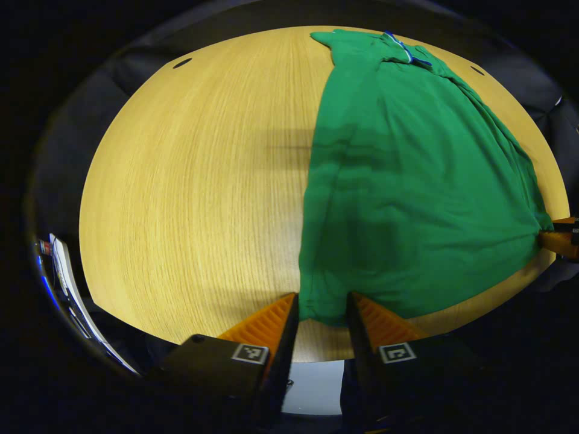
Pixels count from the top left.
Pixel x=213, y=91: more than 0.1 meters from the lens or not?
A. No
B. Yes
B. Yes
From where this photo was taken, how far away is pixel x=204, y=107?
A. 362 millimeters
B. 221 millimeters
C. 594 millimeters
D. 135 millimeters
B. 221 millimeters
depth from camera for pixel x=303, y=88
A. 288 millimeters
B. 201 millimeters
B. 201 millimeters
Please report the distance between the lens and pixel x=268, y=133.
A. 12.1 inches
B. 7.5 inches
B. 7.5 inches
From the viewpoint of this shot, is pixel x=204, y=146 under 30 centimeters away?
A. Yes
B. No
A. Yes
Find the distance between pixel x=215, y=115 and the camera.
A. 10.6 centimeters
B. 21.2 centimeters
B. 21.2 centimeters
